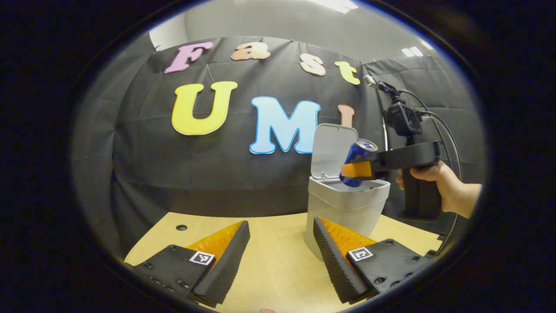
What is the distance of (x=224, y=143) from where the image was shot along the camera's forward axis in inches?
24.99

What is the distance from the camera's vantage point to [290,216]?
0.700 m

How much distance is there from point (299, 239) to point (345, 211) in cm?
27.8

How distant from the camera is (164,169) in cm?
53.6

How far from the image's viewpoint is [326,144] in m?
0.466

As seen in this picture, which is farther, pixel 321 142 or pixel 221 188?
pixel 221 188

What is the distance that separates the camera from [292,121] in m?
0.732

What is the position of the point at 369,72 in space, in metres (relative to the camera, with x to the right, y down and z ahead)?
(0.935, -1.014, 0.881)

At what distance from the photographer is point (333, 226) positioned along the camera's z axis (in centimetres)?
11.6

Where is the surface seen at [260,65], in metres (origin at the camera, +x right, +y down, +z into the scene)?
(-0.098, -0.654, 0.647)

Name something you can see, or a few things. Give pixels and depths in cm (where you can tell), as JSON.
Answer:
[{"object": "wooden table", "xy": [273, 265], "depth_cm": 30.9}, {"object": "blue pop can", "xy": [358, 152]}, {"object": "grey desktop bin", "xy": [343, 208], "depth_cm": 29.5}]

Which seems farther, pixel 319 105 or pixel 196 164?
pixel 319 105

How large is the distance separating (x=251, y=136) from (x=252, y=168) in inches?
7.35

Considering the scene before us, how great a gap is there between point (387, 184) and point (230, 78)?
35.04 inches

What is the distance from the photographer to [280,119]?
70.7 cm

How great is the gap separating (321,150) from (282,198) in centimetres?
42.4

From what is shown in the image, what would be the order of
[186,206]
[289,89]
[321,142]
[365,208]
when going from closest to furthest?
[365,208]
[321,142]
[186,206]
[289,89]

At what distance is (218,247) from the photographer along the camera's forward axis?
81 mm
